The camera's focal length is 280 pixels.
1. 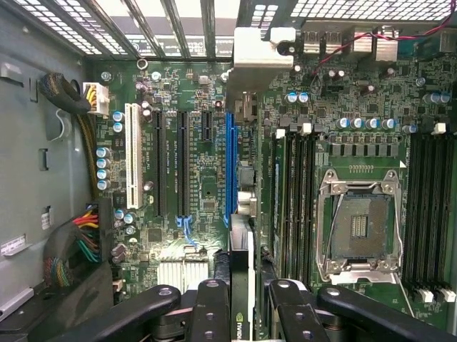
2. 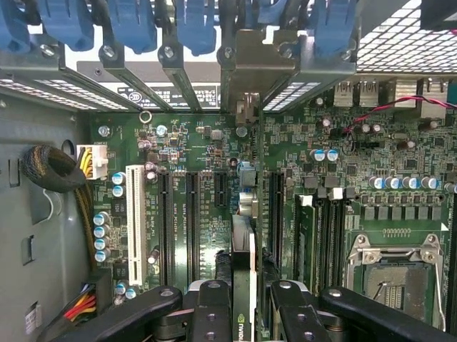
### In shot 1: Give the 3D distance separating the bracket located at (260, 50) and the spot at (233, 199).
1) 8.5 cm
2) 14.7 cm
2

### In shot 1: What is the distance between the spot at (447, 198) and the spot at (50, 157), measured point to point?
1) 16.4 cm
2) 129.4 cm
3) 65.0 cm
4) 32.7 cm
4

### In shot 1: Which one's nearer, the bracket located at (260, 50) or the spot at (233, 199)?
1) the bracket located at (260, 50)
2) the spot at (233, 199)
1

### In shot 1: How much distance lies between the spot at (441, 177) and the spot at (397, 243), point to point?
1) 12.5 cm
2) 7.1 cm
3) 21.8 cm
2

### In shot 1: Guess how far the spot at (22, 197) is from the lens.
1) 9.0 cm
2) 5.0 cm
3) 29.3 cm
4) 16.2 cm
4

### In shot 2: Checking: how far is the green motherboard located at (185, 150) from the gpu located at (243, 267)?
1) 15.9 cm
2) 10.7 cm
2

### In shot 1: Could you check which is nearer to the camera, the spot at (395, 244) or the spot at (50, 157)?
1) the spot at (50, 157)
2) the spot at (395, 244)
1

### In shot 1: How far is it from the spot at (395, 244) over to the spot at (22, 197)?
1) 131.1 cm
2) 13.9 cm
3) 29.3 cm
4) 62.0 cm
3

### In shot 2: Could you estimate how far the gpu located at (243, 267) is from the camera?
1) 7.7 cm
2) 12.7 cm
2

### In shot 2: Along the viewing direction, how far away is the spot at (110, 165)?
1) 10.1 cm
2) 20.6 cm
2

